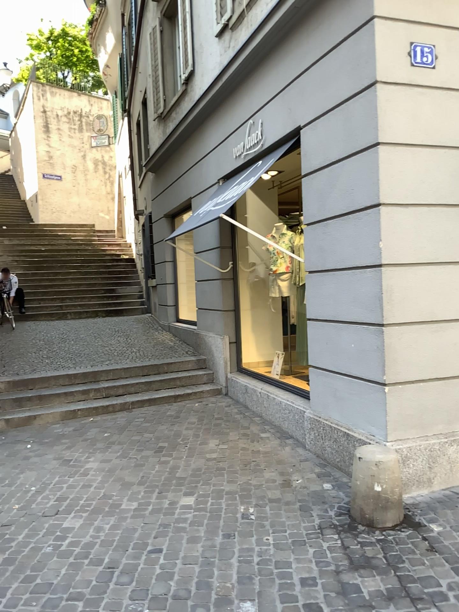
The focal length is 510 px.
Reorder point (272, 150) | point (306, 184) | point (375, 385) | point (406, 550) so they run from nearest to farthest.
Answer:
point (406, 550)
point (375, 385)
point (306, 184)
point (272, 150)

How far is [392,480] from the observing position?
314cm

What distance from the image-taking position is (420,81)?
3.50 metres

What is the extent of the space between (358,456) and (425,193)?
184cm

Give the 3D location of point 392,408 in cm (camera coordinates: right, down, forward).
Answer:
(111, 72, 351)

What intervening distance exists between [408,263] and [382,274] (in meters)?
0.23

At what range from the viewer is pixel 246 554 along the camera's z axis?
112 inches

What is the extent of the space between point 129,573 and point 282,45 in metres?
4.26

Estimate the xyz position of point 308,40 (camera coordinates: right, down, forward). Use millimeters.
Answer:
(631, -2133, 4125)

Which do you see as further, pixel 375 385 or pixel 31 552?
pixel 375 385

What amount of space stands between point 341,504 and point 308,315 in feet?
5.09

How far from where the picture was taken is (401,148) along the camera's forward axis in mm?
3471

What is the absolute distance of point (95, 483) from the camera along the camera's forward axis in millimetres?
3893

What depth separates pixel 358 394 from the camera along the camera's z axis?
3.76 meters

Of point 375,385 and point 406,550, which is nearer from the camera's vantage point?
point 406,550

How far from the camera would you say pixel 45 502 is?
11.8ft

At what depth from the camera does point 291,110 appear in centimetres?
445

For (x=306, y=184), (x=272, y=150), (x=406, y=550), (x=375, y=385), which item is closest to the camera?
(x=406, y=550)

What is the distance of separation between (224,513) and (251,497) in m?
0.29

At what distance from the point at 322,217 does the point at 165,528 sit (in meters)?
2.54

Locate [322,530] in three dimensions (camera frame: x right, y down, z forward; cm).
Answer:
(55, 136, 306)

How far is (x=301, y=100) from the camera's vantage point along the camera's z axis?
168 inches
